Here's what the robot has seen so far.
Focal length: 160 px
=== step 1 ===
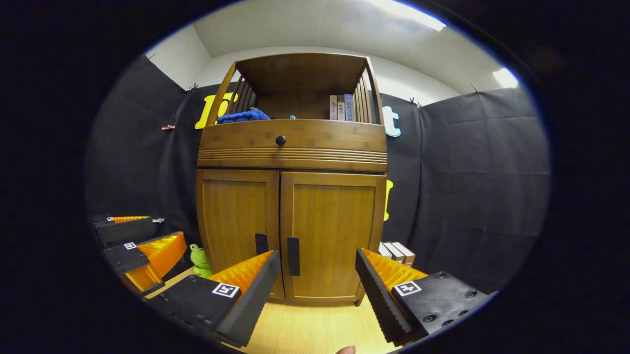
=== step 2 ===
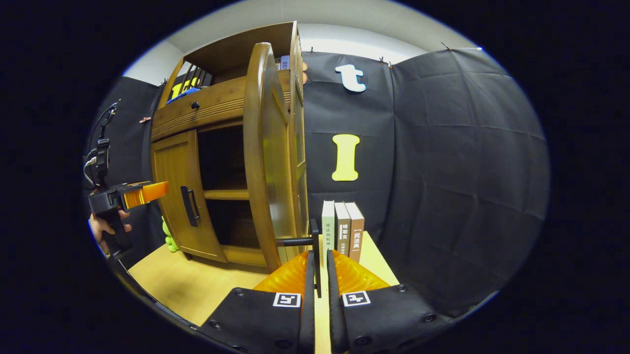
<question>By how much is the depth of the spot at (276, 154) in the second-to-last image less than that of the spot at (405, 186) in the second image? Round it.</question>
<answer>53 centimetres</answer>
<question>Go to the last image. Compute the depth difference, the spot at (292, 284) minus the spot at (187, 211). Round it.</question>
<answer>Approx. -28 centimetres</answer>
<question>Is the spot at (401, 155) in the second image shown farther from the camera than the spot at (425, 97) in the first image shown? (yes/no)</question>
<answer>No</answer>
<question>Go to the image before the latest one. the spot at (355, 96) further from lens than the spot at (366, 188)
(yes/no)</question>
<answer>Yes</answer>
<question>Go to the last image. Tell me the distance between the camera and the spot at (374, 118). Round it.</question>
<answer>Approx. 93 centimetres</answer>
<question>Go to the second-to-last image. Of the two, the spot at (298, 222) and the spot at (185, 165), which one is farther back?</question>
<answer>The spot at (185, 165)</answer>
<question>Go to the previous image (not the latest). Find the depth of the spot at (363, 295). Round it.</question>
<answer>Approx. 40 centimetres</answer>
